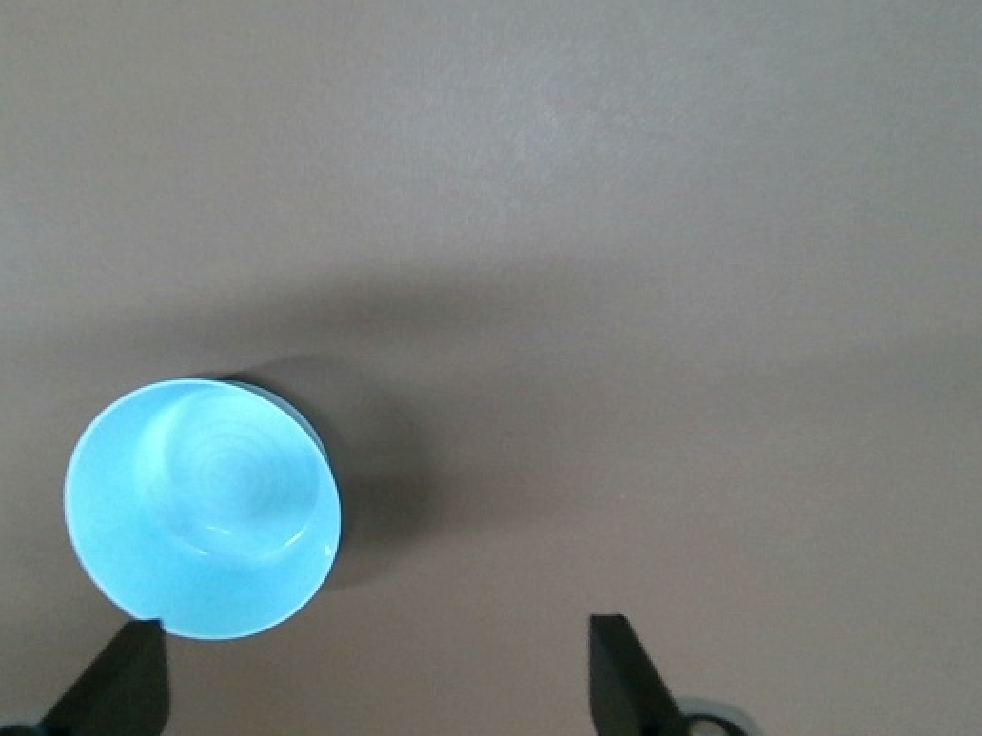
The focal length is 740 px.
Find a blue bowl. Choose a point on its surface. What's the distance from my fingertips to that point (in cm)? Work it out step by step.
Where the fingertips would meet: at (378, 634), depth ≈ 16.4 cm
Blue bowl: at (200, 491), depth ≈ 36.3 cm
Ahead = object depth − fingertip depth = 36.3 − 16.4 = 19.9 cm
Right of the fingertips ≈ -10.1 cm
Down from the fingertips ≈ 0.2 cm
Distance = √(ahead² + right² + down²) = √(19.9² + (-10.1)² + 0.2²) = 22.3 cm
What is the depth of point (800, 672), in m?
0.375
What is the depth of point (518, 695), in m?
0.383
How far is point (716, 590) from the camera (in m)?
0.367
